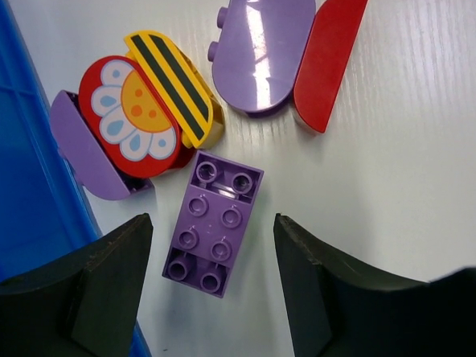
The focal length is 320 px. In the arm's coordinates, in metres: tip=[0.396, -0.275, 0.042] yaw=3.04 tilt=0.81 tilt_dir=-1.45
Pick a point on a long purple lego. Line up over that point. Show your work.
Long purple lego: at (257, 55)
Spot straight below the gripper: (211, 223)
Error right in the picture ≈ 0.021 m
Error up in the picture ≈ 0.077 m
Picture right, in the arm's axes = (cos(yaw), sin(yaw)) = (cos(3.04), sin(3.04)) = (-0.995, 0.101)
Picture up, in the arm's axes = (-sin(yaw), cos(yaw)) = (-0.101, -0.995)
Move = error right × picture right + error up × picture up = 0.021 × (-0.995, 0.101) + 0.077 × (-0.101, -0.995) = (-0.029, -0.074) m
New position = tip + move = (0.396, -0.275) + (-0.029, -0.074) = (0.367, -0.349) m
Distance to move = √((-0.029)² + (-0.074)²) = 0.079 m
Lined up to begin with (within 0.02 m)? 0.079 ≥ 0.02, so no
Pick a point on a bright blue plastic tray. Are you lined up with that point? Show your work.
Bright blue plastic tray: at (28, 215)
Spot straight below the gripper: (211, 223)
Error right in the picture ≈ -0.087 m
Error up in the picture ≈ 0.004 m
Picture right, in the arm's axes = (cos(yaw), sin(yaw)) = (cos(3.04), sin(3.04)) = (-0.995, 0.101)
Picture up, in the arm's axes = (-sin(yaw), cos(yaw)) = (-0.101, -0.995)
Move = error right × picture right + error up × picture up = -0.087 × (-0.995, 0.101) + 0.004 × (-0.101, -0.995) = (0.086, -0.013) m
New position = tip + move = (0.396, -0.275) + (0.086, -0.013) = (0.482, -0.288) m
Distance to move = √(0.086² + (-0.013)²) = 0.087 m
Lined up (within 0.02 m)? 0.087 ≥ 0.02, so no
